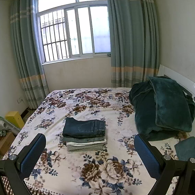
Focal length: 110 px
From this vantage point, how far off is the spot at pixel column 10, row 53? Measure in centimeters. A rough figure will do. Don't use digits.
one hundred fifty-four centimetres
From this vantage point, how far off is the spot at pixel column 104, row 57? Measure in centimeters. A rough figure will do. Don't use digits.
one hundred ninety-two centimetres
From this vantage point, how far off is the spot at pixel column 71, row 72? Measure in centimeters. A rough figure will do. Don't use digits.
two hundred eight centimetres
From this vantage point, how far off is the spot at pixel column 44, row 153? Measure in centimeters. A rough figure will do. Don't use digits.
seventy-seven centimetres
